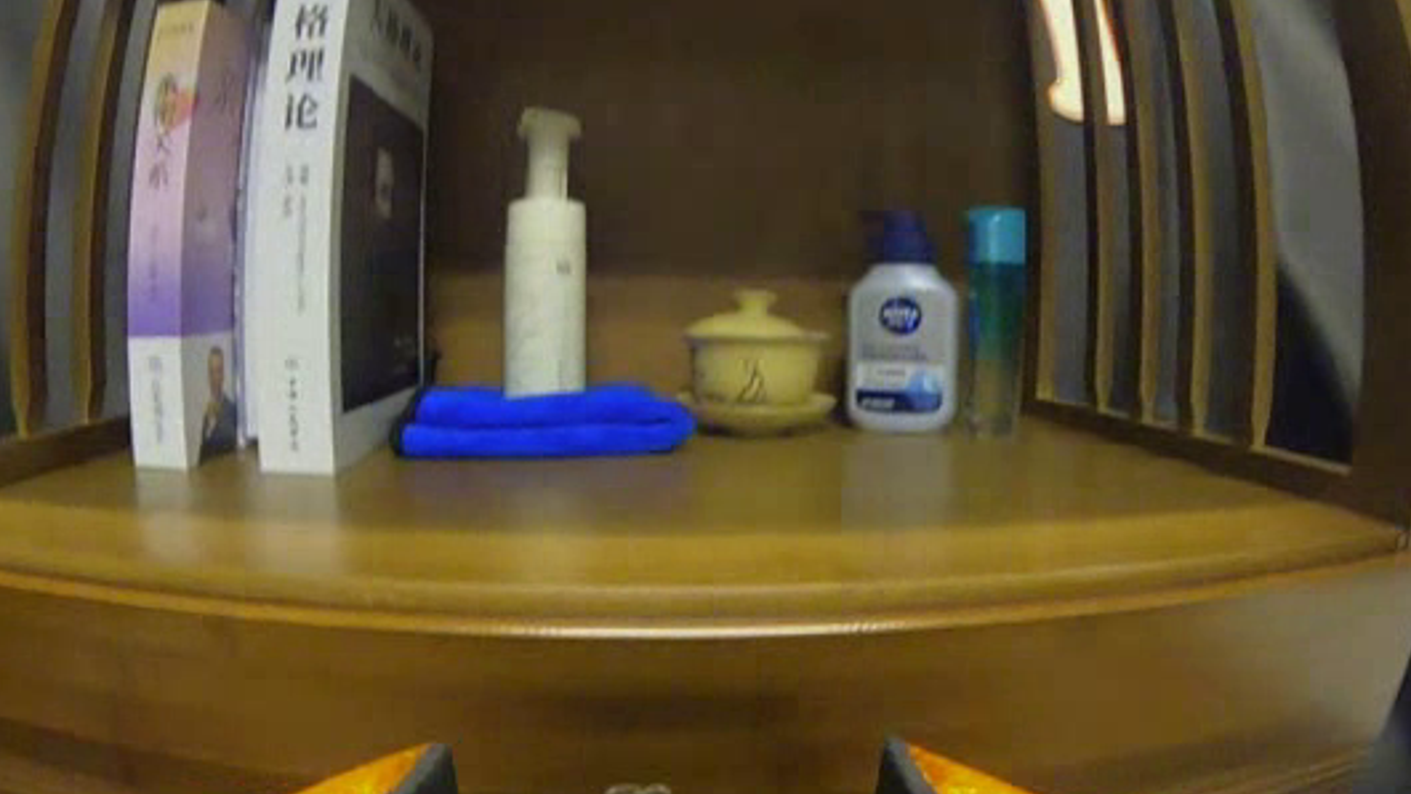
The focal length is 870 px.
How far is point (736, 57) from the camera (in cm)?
52.6
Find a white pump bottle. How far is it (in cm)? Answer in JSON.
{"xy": [547, 225], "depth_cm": 43.9}
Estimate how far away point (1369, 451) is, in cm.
24.3
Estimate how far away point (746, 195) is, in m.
0.54
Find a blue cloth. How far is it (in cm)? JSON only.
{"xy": [475, 424], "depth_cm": 38.4}
